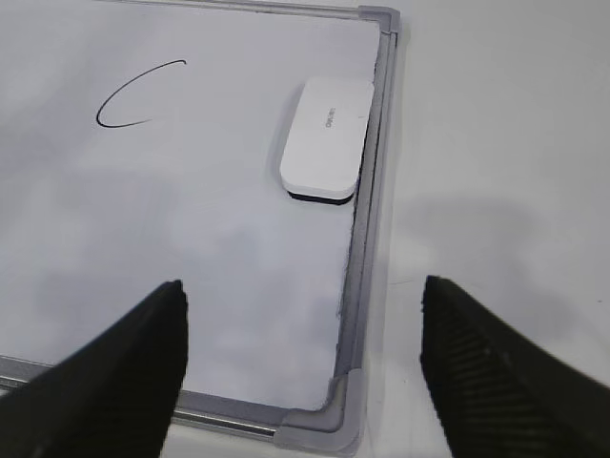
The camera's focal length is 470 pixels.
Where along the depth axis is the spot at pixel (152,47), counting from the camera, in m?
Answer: 0.498 meters
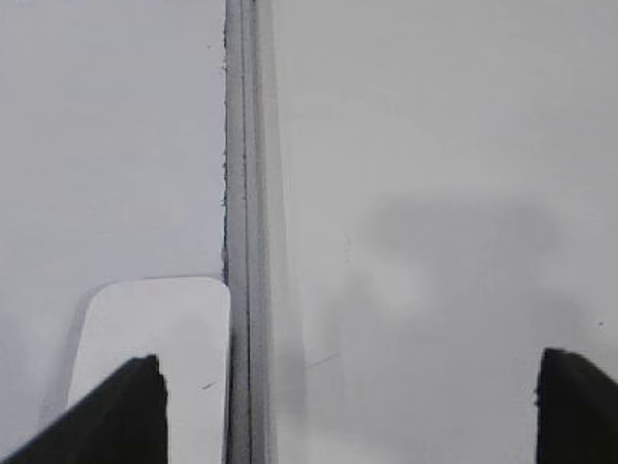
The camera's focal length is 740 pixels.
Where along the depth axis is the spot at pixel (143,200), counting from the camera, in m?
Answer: 0.398 meters
